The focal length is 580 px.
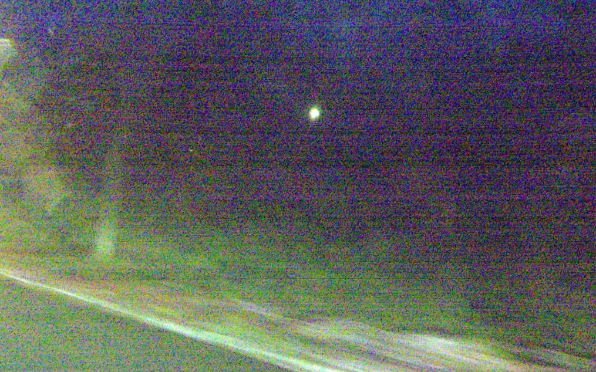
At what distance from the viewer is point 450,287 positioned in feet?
31.9

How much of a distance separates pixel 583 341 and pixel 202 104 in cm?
1323

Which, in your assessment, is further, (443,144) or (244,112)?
(244,112)

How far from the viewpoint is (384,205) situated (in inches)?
478

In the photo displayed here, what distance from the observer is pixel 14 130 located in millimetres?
24762

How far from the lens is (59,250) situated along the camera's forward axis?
514 inches

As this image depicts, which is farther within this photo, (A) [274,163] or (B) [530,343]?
(A) [274,163]

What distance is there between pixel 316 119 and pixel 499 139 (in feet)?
15.8

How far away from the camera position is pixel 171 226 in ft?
45.9

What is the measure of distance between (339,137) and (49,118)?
12850 mm

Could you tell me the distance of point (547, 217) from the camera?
10752 mm

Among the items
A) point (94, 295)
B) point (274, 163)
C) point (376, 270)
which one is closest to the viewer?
point (94, 295)

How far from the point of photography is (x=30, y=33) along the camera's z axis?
19391 mm

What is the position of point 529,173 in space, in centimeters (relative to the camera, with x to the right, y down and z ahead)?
(502, -26, 1215)

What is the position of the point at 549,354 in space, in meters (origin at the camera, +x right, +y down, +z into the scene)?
(3.41, 2.19, 7.45)

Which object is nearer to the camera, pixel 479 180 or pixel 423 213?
pixel 423 213

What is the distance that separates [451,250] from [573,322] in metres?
2.82

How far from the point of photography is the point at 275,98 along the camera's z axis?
1824 centimetres

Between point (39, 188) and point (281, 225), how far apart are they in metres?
9.13

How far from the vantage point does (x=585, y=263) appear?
373 inches

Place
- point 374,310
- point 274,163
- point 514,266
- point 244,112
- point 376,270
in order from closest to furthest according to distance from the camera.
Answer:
point 374,310
point 514,266
point 376,270
point 274,163
point 244,112

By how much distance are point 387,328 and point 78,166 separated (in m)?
12.8

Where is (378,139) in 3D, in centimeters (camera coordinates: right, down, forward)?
(201, -108, 1424)
